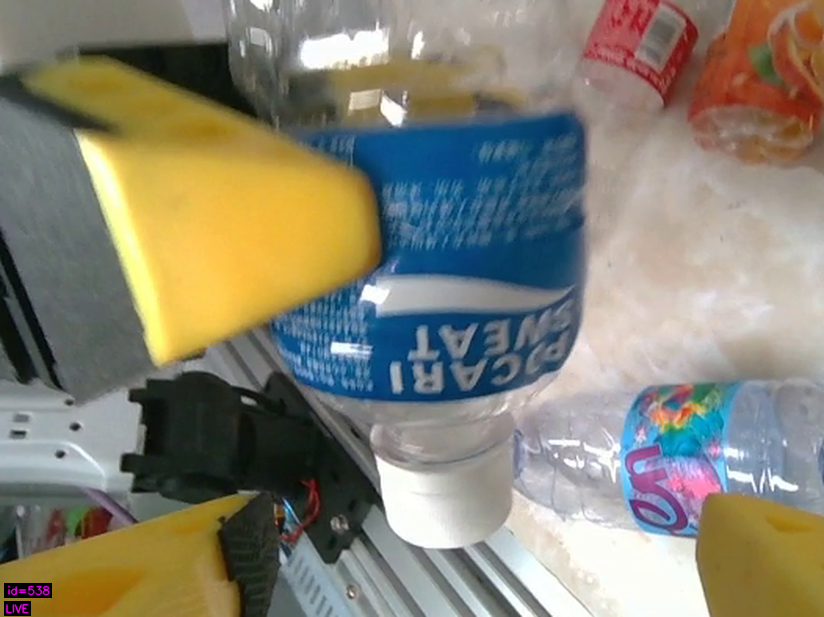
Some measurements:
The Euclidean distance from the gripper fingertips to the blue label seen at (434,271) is 4 centimetres.
